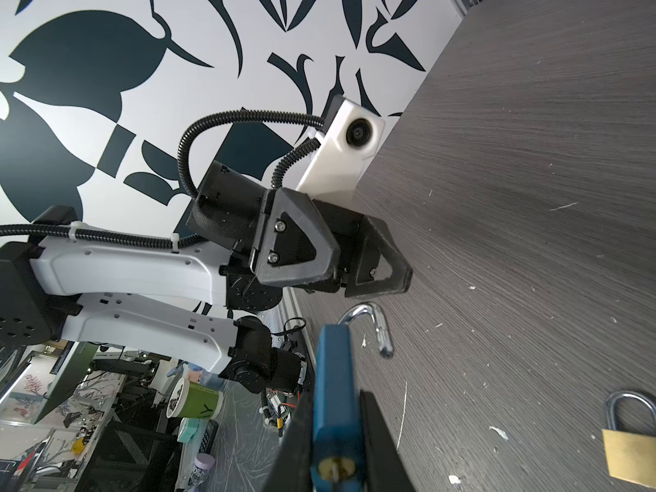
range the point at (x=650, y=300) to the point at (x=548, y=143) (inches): 8
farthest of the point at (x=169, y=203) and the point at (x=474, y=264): point at (x=169, y=203)
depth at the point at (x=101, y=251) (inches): 12
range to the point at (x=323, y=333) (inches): 4
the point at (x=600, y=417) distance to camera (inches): 8
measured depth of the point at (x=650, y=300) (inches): 8
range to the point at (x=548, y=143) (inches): 12
